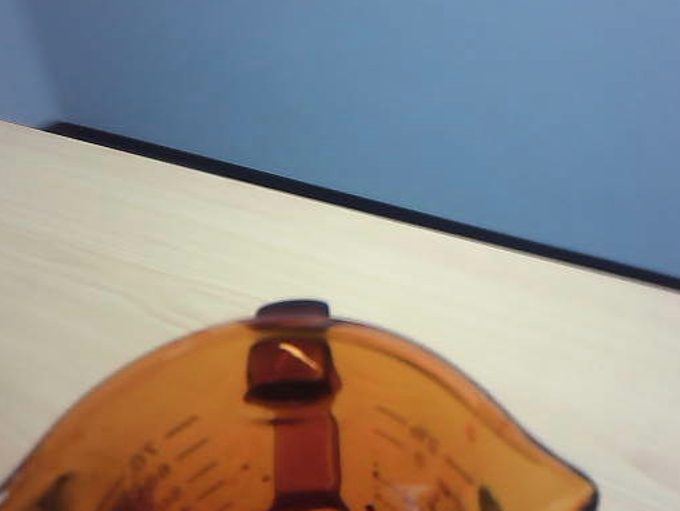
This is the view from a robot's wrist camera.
camera range to the spot at [114, 18] = 2.0 metres.
range to the spot at [464, 127] = 1.6 metres.
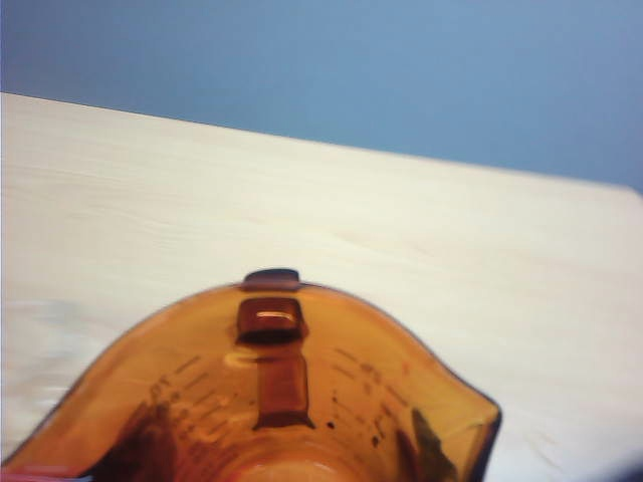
camera range to the spot at [590, 159] = 0.6 metres.
range to the spot at [478, 256] = 0.4 metres.
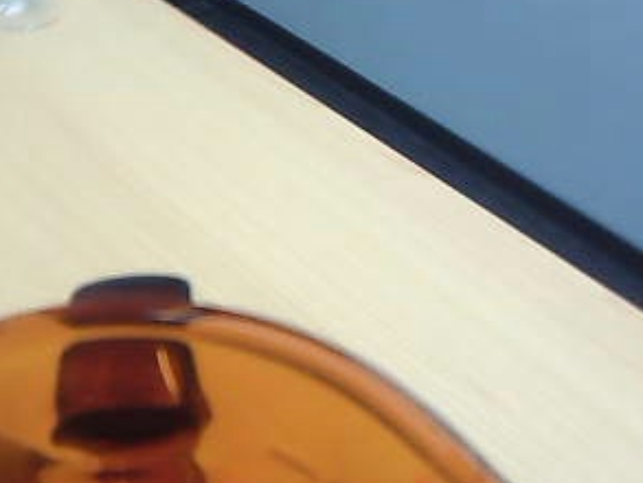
camera range to the spot at [47, 137] = 0.6 metres.
range to the spot at [580, 172] = 1.8 metres.
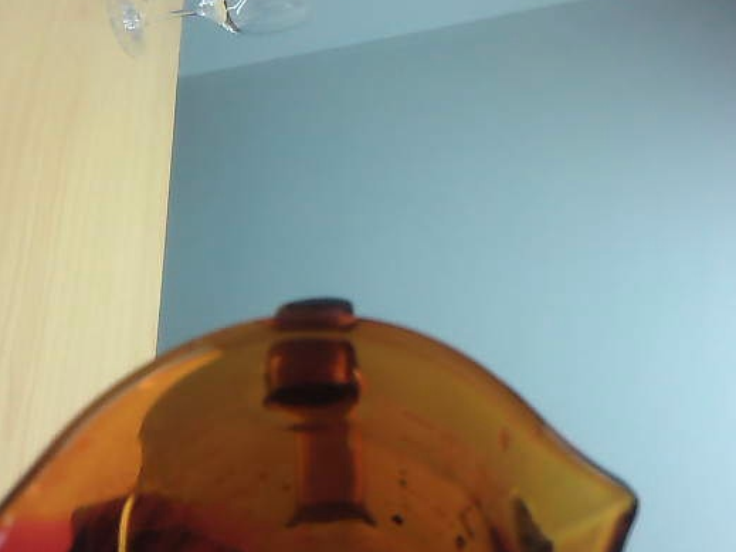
camera range to the spot at [339, 27] = 2.2 metres.
range to the spot at [689, 39] = 1.9 metres.
